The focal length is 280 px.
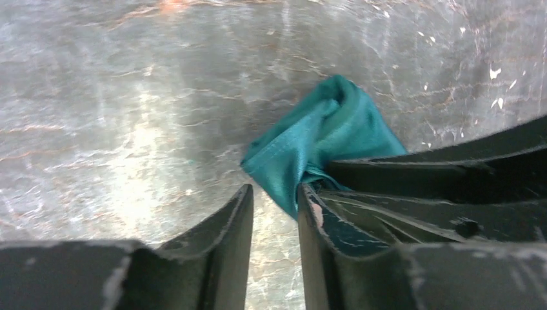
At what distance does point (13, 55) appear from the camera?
13.2cm

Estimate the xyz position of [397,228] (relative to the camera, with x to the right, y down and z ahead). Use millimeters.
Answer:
(57, 34, 133)

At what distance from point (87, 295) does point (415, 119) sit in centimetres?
21.3

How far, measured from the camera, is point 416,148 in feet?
0.678

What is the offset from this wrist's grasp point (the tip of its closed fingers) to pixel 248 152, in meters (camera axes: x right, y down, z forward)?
(-0.015, -0.021, 0.009)

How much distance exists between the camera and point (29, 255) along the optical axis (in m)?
0.033

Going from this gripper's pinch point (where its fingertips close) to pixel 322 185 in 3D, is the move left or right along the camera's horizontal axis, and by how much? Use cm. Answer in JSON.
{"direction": "right", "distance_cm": 2.9}

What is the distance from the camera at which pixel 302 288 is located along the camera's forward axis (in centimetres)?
20.4

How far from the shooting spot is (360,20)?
175 millimetres

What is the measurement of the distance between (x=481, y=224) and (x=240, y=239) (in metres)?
0.094

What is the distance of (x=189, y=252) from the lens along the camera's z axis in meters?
0.066

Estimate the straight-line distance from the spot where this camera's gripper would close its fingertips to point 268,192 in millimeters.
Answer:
10

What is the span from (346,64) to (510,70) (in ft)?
0.471

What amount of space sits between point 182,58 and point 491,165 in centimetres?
16.2

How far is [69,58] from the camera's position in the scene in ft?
0.454

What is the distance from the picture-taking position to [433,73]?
19.8 cm

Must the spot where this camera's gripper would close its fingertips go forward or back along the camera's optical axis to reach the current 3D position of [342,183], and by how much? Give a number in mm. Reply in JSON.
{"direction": "forward", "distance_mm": 25}

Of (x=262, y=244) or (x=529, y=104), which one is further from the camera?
(x=529, y=104)

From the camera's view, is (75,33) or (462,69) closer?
(75,33)

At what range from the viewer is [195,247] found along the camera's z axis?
0.072m

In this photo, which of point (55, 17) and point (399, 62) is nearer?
point (55, 17)

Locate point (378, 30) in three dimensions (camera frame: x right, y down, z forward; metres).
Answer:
(0.065, -0.081, 0.180)

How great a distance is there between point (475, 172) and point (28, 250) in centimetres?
15.7

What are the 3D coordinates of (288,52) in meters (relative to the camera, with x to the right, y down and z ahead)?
(0.006, -0.062, 0.167)

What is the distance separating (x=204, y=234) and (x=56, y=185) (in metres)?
0.117

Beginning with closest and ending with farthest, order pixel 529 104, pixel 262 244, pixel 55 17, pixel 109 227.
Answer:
pixel 55 17
pixel 109 227
pixel 262 244
pixel 529 104

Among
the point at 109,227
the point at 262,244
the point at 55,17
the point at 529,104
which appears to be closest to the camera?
the point at 55,17
